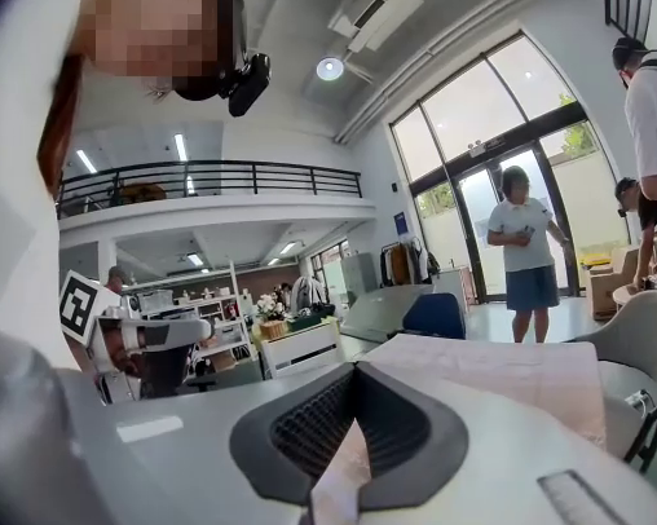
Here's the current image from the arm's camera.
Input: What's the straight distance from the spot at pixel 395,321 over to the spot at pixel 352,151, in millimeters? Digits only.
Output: 4646
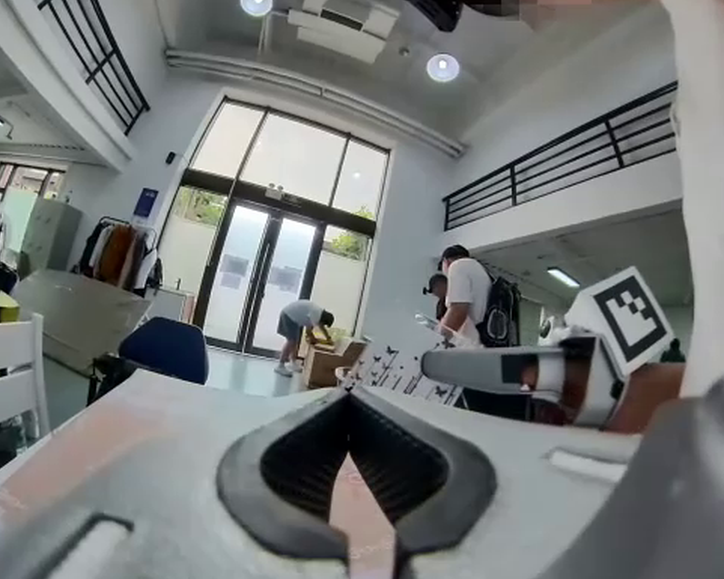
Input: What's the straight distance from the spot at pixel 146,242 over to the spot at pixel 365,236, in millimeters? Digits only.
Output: 3498
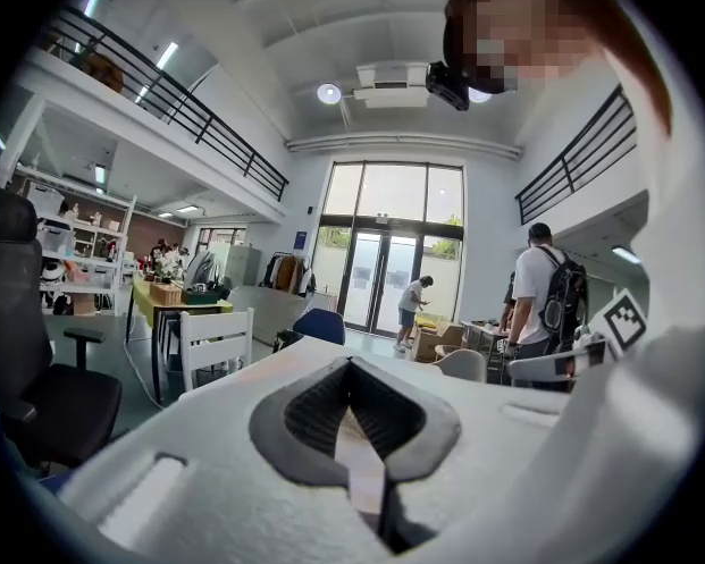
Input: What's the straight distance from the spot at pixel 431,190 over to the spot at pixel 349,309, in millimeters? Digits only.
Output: 3580
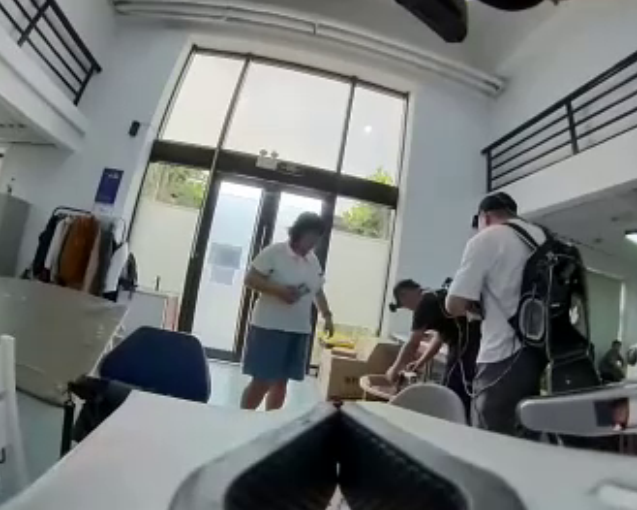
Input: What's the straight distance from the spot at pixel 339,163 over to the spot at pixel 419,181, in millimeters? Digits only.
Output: 1161
